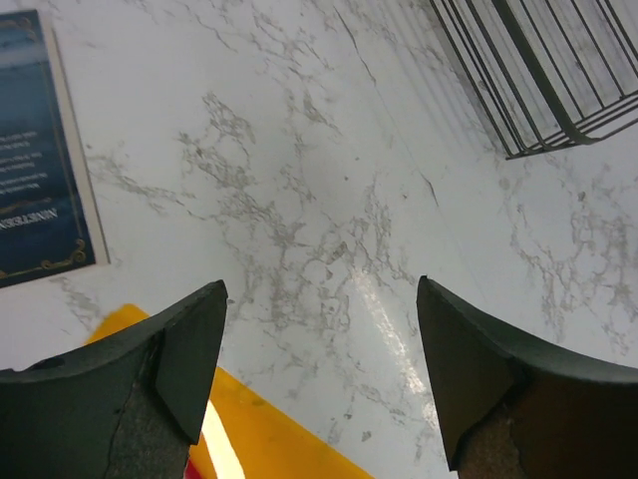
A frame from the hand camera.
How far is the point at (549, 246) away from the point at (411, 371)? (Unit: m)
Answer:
0.200 metres
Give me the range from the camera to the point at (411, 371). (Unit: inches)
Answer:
14.5 inches
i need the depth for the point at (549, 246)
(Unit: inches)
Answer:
16.1 inches
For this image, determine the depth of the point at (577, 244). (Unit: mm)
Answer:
417 millimetres
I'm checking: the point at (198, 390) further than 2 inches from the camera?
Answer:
yes
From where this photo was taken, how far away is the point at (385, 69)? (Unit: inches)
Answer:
15.4 inches
